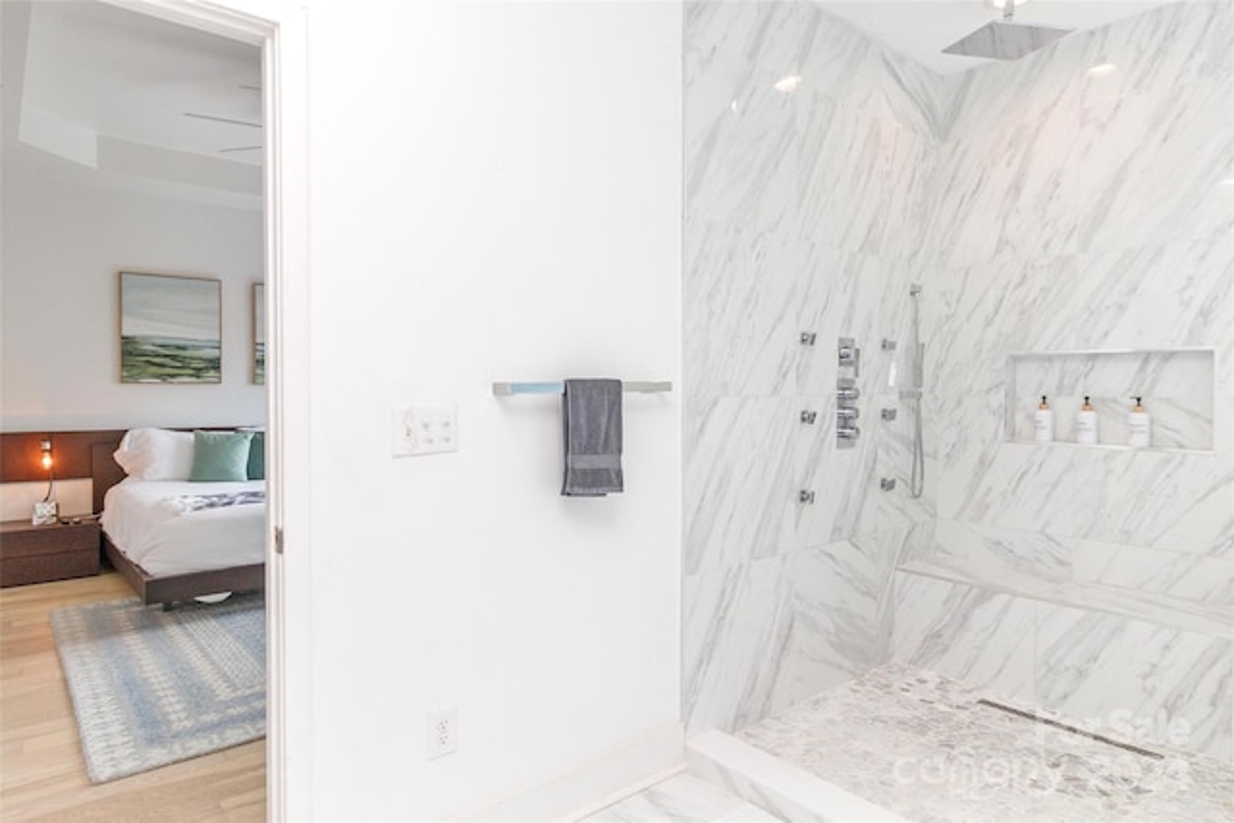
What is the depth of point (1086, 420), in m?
3.06
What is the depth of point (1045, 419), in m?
3.18
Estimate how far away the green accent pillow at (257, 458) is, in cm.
546.9
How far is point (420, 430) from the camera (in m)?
1.81
